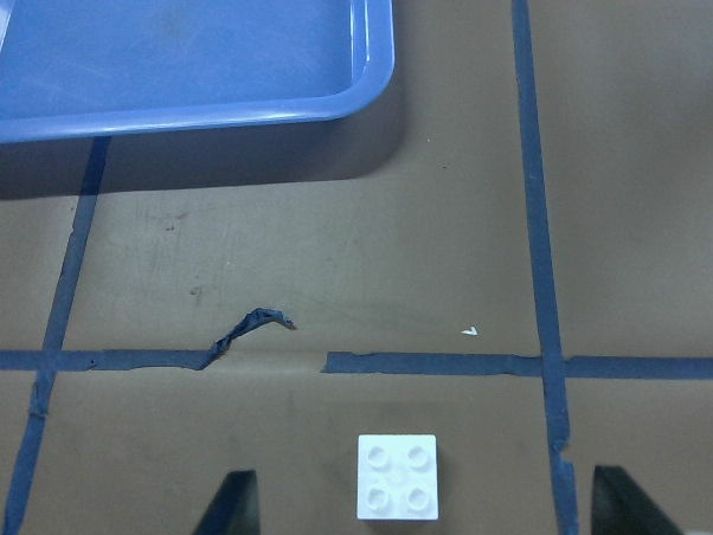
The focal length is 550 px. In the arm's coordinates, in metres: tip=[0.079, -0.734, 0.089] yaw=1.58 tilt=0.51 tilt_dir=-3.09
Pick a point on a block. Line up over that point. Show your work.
Block: pixel (396, 464)
Spot straight below the gripper: (417, 491)
Gap right in the image ≈ -0.008 m
Gap up in the image ≈ 0.010 m
Image right, in the arm's axes = (cos(yaw), sin(yaw)) = (cos(1.58), sin(1.58)) = (-0.009, 1.000)
Image up, in the arm's axes = (-sin(yaw), cos(yaw)) = (-1.000, -0.009)
Move = gap right * image right + gap up * image up = -0.008 * (-0.009, 1.000) + 0.010 * (-1.000, -0.009) = (-0.010, -0.008) m
Target = tip + move = (0.079, -0.734) + (-0.010, -0.008) = (0.069, -0.742) m
Length of the move = sqrt((-0.010)^2 + (-0.008)^2) = 0.013 m
Lined up already (within 0.02 m)? 0.013 < 0.02, so yes
